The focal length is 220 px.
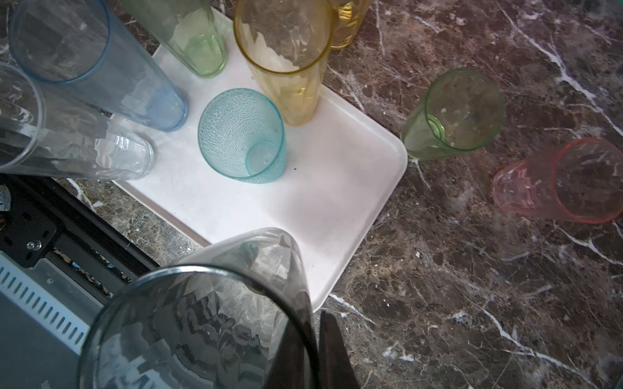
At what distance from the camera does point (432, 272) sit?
0.311 metres

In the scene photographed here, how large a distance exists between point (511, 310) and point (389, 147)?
0.906 ft

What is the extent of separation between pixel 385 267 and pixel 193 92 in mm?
366

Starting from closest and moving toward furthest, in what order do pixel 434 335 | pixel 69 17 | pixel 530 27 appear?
pixel 69 17 < pixel 434 335 < pixel 530 27

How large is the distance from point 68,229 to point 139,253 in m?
0.107

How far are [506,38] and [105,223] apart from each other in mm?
640

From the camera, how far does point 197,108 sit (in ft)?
1.042

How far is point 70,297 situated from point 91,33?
1.045ft

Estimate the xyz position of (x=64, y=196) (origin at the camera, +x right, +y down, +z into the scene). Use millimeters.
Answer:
(-353, -6, 316)

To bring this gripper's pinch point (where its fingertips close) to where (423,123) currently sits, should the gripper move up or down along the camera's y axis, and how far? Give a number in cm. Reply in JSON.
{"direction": "up", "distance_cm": 12.9}

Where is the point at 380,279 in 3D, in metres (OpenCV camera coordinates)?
(0.102, 0.105, 0.311)

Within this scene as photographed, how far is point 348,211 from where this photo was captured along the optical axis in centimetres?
31.2

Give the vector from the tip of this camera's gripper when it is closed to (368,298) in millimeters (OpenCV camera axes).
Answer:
(86, 79, 215)

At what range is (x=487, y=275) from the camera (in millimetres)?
311

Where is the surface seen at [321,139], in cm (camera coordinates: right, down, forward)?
(1.9, -8.3, 31.7)

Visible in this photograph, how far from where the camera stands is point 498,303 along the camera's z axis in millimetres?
310

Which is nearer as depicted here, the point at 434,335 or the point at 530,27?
the point at 434,335

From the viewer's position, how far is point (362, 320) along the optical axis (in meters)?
0.308

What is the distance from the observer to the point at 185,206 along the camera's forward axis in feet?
1.021

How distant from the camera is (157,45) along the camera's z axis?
0.325 meters

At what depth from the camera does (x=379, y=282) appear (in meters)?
0.311

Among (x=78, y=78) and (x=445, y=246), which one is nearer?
(x=78, y=78)

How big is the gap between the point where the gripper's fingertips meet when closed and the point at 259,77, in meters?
0.190

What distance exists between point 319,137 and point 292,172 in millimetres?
62

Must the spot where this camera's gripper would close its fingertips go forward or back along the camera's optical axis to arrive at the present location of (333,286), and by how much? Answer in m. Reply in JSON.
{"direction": "forward", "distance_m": 0.204}

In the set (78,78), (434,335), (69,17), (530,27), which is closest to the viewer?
(78,78)

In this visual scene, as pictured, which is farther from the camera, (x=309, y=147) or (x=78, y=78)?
(x=309, y=147)
